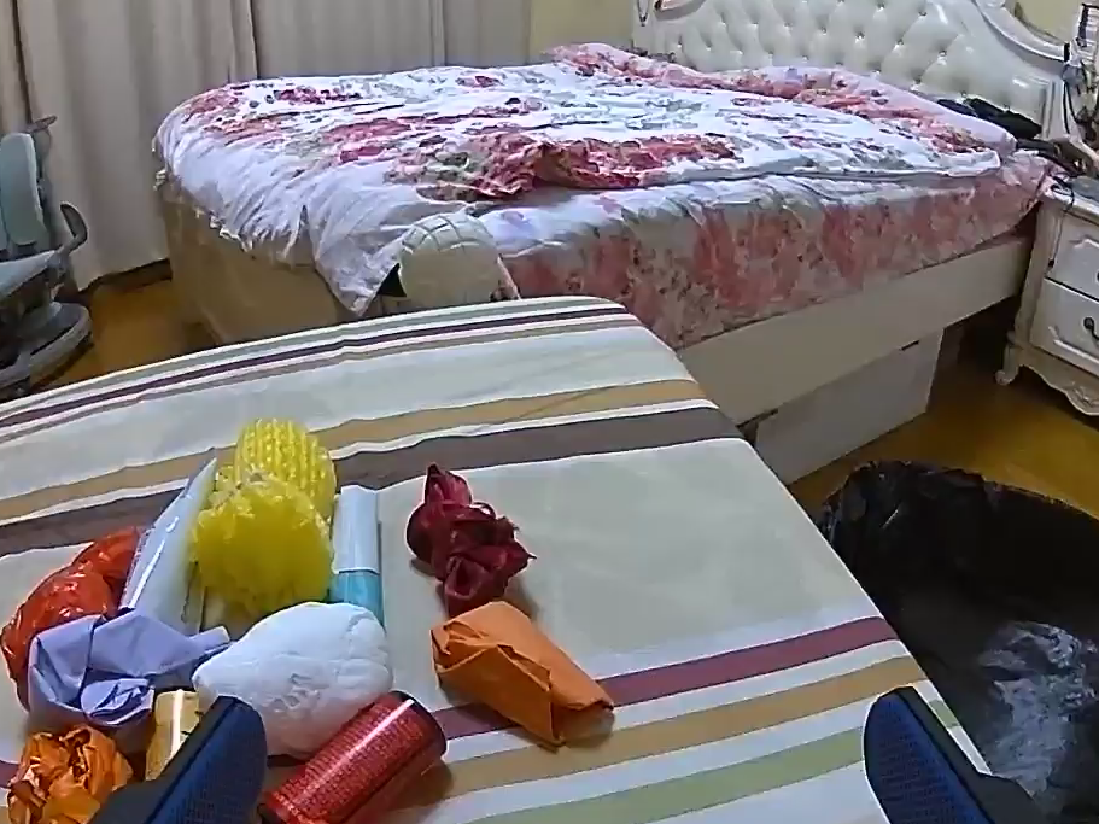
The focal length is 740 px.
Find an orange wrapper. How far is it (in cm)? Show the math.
Pixel: (487, 655)
Opposite edges: (451, 619), (570, 732)
Span in the image = √((570 − 451)² + (732 − 619)²) = 164 px
Physical span ≈ 5.0 cm
Distance = focal length × physical span ÷ span in the image = 740 × 5.0 ÷ 164 = 22.6 cm
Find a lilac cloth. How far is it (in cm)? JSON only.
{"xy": [92, 671], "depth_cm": 18.4}
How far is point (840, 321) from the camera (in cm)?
112.5
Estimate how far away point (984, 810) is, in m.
0.073
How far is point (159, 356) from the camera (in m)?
1.944
